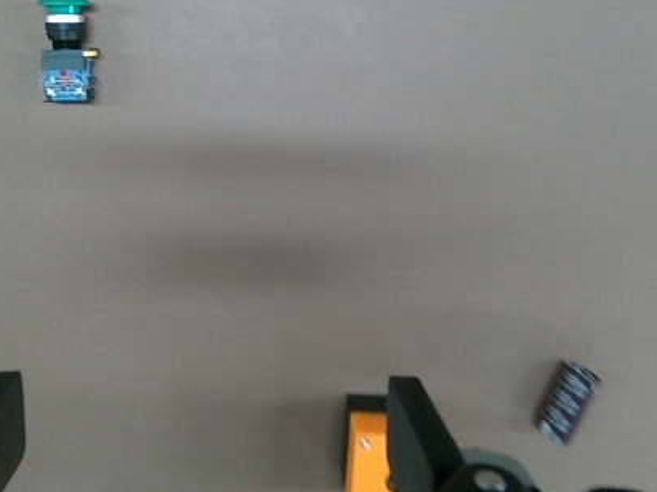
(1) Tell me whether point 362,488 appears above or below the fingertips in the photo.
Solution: below
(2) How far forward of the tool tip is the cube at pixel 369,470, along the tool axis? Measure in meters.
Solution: 0.29
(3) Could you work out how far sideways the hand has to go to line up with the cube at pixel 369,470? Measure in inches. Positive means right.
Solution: +4
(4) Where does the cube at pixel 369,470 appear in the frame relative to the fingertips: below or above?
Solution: below
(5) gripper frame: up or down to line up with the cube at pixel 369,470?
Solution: down
